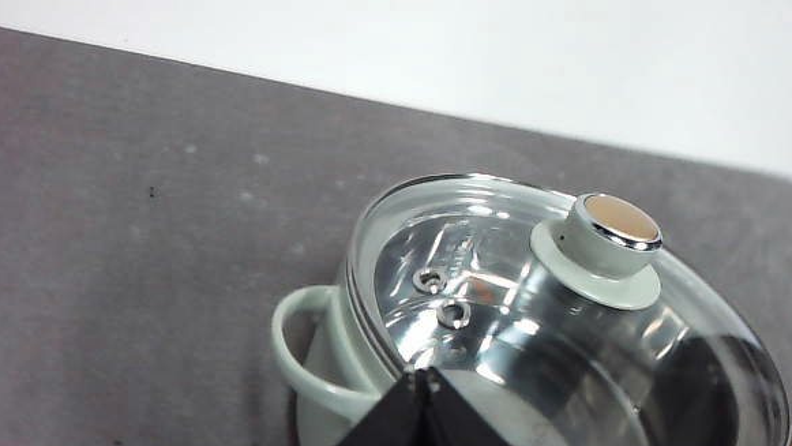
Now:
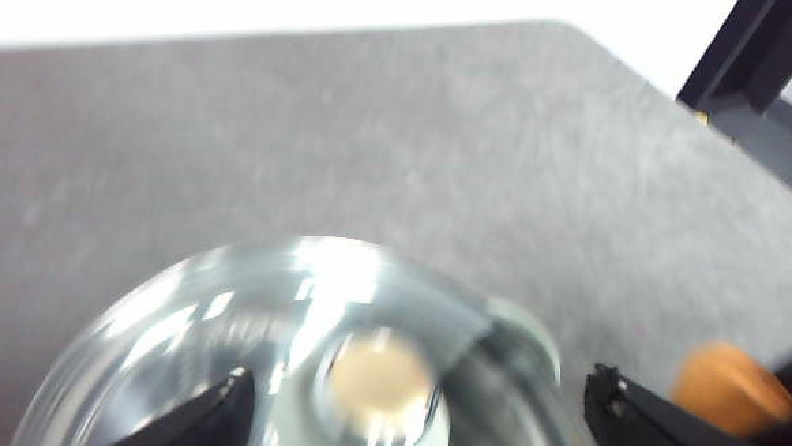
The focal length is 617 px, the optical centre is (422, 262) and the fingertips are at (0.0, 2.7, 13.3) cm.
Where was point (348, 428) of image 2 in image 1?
[597, 222]
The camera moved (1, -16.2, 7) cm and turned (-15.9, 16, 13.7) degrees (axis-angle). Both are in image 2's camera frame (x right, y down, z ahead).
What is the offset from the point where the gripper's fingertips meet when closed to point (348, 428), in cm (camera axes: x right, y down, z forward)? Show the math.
Same point in image 1: (597, 222)
Lens distortion: small
With the camera's turn undone = (597, 222) rotated by (15.9, -16, -13.7) degrees = (390, 26)
Parallax in y = 26 - 428 = -402 px
Pixels from centre = 26 - 262 = -236 px
Depth = (focal length × move down - pixels from centre × move ahead) / parallax = (617 × (-16.2) - (-236) × 7) / (-402) = (-9995.4 - (-1652)) / (-402) = -8343.4 / (-402) = 20.8 cm
Right of the camera = (x - centre x) × depth / focal length = (348 - 422) × 20.8 / 617 = -2.5 cm
Down from the camera = (y - centre y) × depth / focal length = (428 - 262) × 20.8 / 617 = 5.6 cm
Offset = (right, down, depth) - fingertips = (-2.5, 5.6, 20.8) - (0.0, 2.7, 13.3) = (-2.5, 2.9, 7.5) cm
Between the fingers? no
